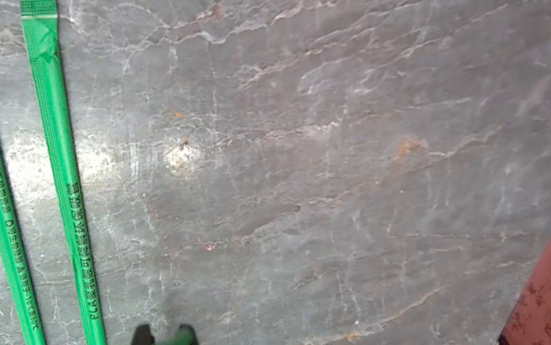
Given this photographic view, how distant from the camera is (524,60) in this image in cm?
25.3

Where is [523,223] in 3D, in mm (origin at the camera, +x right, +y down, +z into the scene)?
(163, 30, 333)

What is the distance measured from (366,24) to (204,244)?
0.138 metres

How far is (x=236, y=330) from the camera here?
282mm

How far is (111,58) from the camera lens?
0.519 feet

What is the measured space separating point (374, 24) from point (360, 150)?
0.067 meters

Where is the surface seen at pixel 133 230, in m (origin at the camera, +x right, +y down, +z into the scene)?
(-0.078, 0.030, 0.209)

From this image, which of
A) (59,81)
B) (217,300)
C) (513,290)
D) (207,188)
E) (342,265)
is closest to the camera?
(59,81)

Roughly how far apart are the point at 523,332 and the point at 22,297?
18.43 inches

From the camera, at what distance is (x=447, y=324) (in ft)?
1.211

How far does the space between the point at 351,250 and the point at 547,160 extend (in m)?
0.134

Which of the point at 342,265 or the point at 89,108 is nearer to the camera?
the point at 89,108

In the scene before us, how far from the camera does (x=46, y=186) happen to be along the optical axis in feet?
0.574

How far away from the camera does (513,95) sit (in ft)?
0.868

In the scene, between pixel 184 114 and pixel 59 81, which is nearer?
pixel 59 81

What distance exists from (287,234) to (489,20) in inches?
5.84

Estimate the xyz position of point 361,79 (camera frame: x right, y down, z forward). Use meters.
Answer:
(0.041, -0.045, 0.217)

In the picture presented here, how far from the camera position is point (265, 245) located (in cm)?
25.2

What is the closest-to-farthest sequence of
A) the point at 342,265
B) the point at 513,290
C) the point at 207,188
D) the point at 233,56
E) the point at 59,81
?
the point at 59,81 < the point at 233,56 < the point at 207,188 < the point at 342,265 < the point at 513,290

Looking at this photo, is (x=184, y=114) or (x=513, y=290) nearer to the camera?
(x=184, y=114)

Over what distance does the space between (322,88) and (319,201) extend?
6.8 cm

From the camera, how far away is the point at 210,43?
0.174 meters

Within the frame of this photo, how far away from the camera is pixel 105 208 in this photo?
0.639ft
